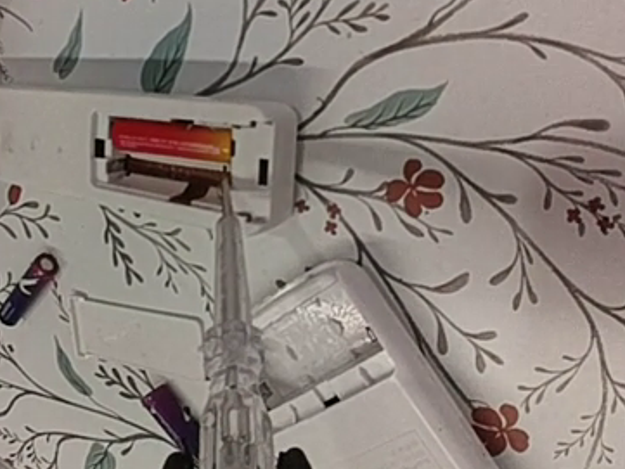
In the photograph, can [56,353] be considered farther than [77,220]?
Yes

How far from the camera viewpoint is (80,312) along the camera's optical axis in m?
0.217

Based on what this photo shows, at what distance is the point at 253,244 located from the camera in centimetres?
18.0

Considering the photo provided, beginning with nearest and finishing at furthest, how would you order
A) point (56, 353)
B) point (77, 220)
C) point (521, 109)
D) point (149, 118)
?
point (521, 109)
point (149, 118)
point (77, 220)
point (56, 353)

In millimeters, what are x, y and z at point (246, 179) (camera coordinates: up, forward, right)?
(15, 156, -17)

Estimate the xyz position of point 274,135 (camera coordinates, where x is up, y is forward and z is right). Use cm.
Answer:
(2.5, 15.1, -1.0)

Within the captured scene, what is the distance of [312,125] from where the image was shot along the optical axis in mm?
163

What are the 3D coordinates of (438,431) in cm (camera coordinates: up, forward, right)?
(-5.2, 14.9, 3.4)

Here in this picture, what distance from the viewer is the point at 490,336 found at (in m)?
0.156

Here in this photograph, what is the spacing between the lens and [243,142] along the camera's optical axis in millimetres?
154

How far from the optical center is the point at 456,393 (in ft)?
0.535

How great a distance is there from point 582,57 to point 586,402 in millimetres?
90

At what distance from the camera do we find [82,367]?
8.89 inches

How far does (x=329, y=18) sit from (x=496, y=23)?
46mm

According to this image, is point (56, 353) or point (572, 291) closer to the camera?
point (572, 291)

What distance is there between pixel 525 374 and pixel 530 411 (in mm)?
12

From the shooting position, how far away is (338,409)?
6.26 inches

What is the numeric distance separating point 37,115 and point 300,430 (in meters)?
0.131

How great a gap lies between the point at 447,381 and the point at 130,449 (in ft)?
0.441

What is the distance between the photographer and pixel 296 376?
0.588 feet

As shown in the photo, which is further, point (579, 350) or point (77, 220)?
point (77, 220)

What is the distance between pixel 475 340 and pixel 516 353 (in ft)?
0.040

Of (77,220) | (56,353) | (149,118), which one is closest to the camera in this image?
(149,118)
